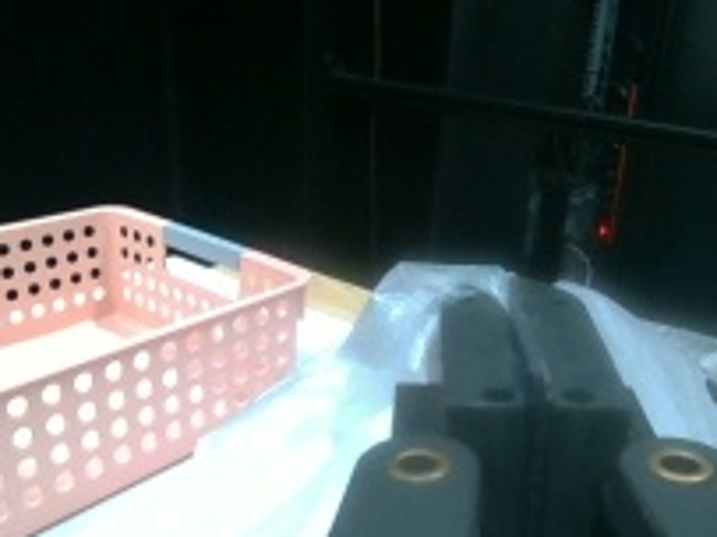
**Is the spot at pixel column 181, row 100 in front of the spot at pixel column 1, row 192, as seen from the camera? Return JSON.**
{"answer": false}

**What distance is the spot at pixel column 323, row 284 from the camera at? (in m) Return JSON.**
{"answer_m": 0.68}

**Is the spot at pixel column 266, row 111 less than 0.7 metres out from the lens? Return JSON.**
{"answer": false}

